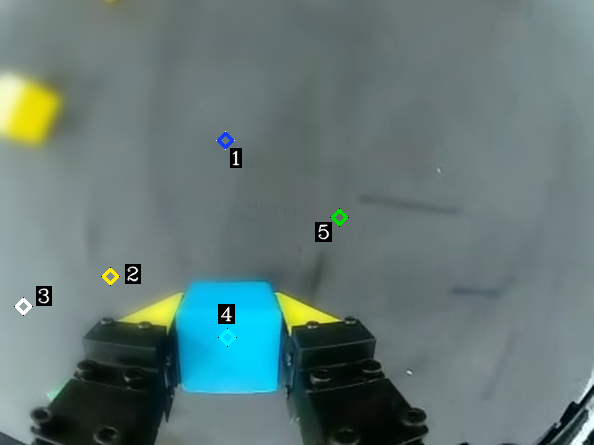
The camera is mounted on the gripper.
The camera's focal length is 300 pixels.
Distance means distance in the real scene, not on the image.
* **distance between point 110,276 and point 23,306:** 88 millimetres
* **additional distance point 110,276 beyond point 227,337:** 38 millimetres
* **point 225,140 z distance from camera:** 119 millimetres
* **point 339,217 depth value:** 123 millimetres
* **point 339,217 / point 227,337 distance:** 66 millimetres
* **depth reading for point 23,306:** 122 millimetres
